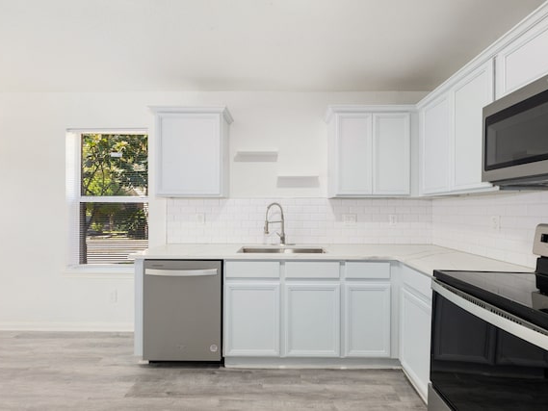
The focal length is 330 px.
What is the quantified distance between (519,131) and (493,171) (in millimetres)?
237

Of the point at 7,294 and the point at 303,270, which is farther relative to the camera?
the point at 7,294

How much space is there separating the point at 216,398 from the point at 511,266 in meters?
2.11

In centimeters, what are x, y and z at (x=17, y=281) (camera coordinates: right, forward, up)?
(-268, 352, -80)

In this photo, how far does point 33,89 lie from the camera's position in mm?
3415

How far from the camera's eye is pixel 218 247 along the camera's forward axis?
303cm

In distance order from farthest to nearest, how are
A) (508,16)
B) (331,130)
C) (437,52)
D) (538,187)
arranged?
(331,130) > (437,52) > (508,16) > (538,187)

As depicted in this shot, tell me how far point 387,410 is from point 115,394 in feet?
5.99

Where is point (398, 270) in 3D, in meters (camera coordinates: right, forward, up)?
(0.97, 2.55, -0.51)

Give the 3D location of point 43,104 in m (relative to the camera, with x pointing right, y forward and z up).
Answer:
(-2.41, 3.51, 1.06)

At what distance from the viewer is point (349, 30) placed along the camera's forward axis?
2.26 metres

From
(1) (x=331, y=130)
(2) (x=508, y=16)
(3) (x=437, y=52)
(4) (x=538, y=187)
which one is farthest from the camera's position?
(1) (x=331, y=130)

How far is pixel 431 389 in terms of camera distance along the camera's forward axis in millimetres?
1626

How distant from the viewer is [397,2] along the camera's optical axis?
6.41 feet

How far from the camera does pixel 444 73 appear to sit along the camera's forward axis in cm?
295

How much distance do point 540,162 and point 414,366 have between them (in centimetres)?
156

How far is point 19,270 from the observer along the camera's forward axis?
3.52 meters

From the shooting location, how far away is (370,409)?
209 cm

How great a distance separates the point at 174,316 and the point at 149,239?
1.11m

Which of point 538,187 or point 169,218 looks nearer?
point 538,187

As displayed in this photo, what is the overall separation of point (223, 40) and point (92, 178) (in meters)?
2.21

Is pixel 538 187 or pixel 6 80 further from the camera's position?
pixel 6 80

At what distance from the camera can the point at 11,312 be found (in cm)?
351
